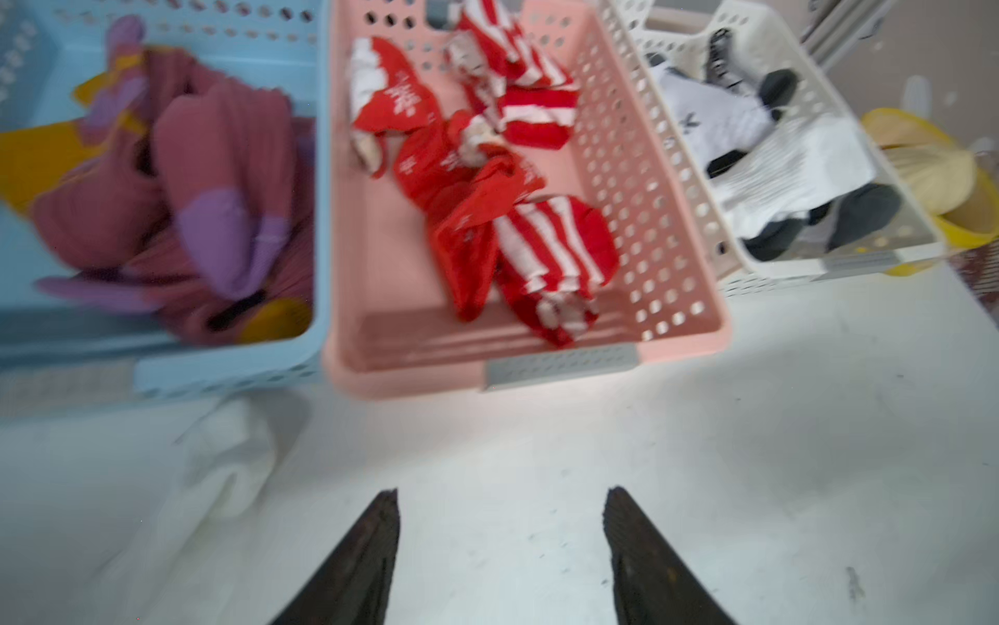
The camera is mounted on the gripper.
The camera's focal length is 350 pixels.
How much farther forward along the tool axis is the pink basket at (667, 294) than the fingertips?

149 mm.

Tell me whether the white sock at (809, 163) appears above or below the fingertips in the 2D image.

Above.

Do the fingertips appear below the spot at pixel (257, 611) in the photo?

No.

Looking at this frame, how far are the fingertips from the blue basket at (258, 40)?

372 mm.

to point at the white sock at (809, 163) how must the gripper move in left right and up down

221 mm to the right, 60 mm up.

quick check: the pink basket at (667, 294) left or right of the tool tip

Right.

